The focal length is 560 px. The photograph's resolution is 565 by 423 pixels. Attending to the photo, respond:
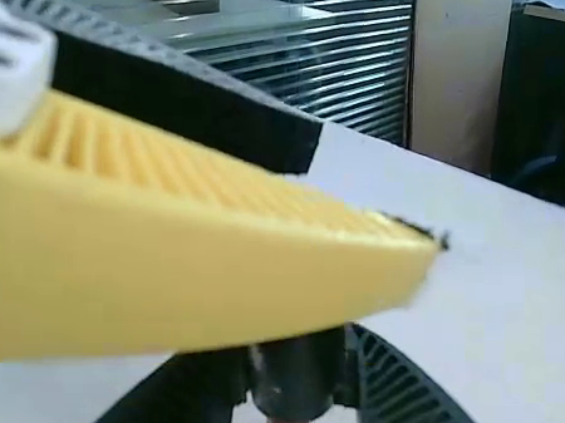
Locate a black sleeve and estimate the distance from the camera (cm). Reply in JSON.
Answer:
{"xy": [294, 374], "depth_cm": 11.5}

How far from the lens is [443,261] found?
0.371 m

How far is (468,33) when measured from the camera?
5.605 ft

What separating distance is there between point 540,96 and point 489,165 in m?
0.338

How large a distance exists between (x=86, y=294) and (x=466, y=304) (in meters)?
0.301

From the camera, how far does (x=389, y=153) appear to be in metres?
0.527

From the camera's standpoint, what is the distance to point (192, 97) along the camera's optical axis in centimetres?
11.4

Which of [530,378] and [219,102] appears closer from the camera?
[219,102]

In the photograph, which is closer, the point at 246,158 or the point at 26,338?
the point at 26,338

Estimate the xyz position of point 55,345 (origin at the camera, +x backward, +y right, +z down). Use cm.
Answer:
(-6.5, -2.5, 1.5)

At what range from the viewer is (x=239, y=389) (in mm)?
115

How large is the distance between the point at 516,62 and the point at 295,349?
194.5cm

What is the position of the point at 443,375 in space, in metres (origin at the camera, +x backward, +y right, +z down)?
(-0.280, 0.082, 0.084)

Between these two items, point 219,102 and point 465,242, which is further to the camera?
point 465,242

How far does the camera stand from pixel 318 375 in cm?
11.6

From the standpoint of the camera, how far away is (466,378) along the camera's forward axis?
0.279m

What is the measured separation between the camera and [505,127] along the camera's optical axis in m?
1.935

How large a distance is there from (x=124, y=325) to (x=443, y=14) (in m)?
1.723
